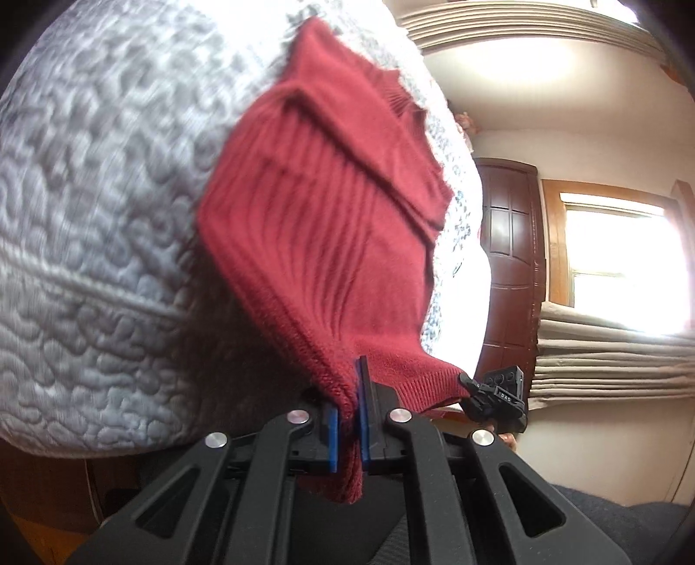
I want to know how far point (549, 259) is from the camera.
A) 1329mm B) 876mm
A)
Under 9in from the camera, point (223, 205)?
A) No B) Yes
B)
